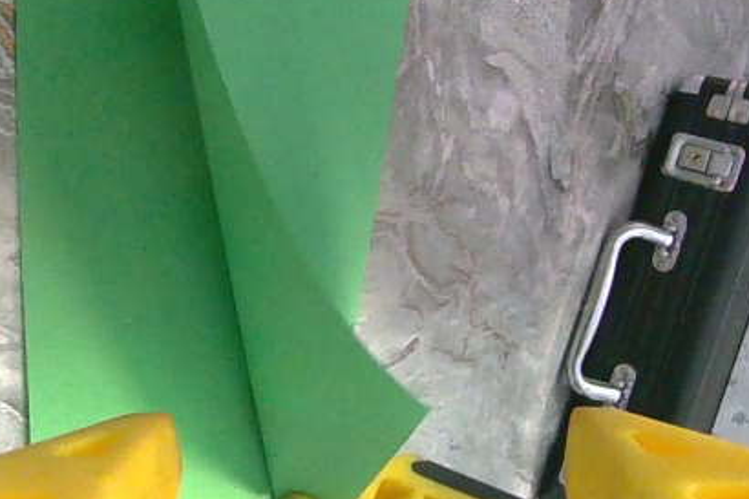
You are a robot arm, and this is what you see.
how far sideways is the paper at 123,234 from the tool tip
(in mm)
46 mm left to line up with the paper at 123,234.
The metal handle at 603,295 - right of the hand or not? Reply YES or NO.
YES
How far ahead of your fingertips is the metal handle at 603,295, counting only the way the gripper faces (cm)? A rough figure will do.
27 cm forward.
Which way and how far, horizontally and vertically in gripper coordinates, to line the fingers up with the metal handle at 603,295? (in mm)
The sideways and vertical offset from the gripper's axis to the metal handle at 603,295 is 133 mm right and 160 mm down.
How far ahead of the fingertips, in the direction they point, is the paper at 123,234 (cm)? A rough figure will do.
5 cm ahead.
